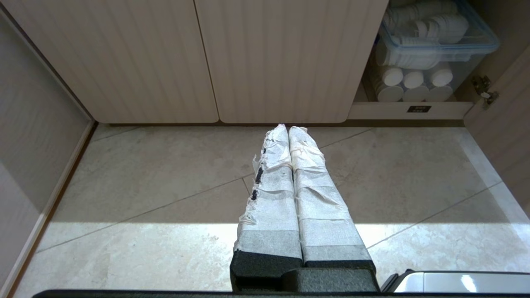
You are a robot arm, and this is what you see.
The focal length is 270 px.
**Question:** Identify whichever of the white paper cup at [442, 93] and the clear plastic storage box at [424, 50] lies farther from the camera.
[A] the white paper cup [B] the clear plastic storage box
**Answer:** A

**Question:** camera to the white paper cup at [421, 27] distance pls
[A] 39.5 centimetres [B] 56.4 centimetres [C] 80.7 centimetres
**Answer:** C

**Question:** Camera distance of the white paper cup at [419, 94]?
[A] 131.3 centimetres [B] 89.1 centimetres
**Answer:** B

